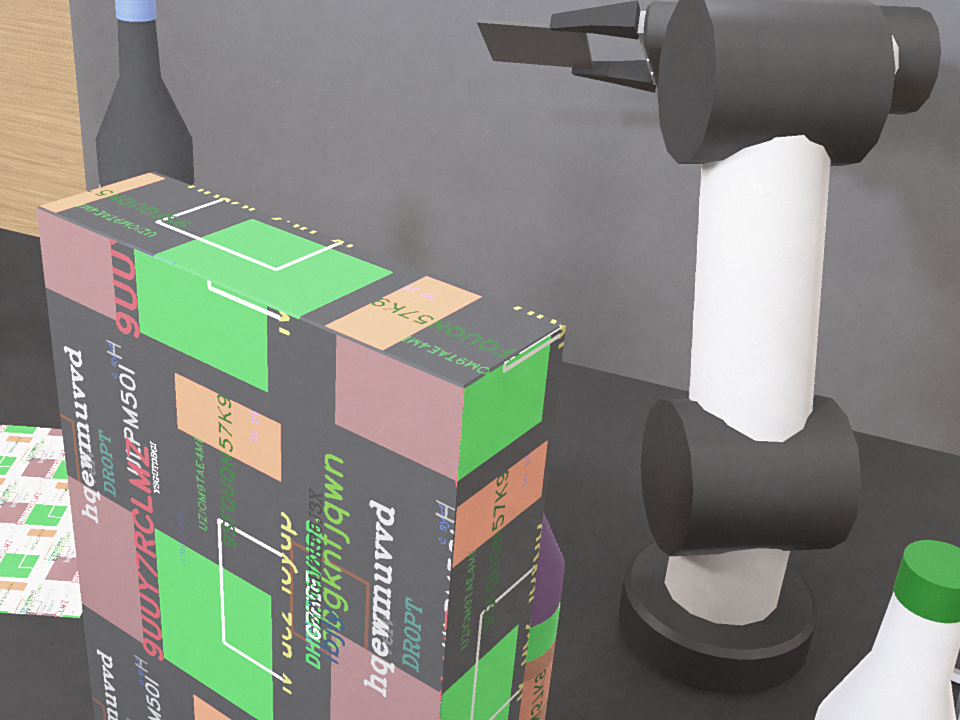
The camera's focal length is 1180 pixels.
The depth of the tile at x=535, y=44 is 44.1 inches.
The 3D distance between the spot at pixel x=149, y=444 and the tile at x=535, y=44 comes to 29.5 inches.
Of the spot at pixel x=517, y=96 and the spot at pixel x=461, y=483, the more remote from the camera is the spot at pixel x=517, y=96.
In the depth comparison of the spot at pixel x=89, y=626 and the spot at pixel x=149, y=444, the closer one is the spot at pixel x=149, y=444.
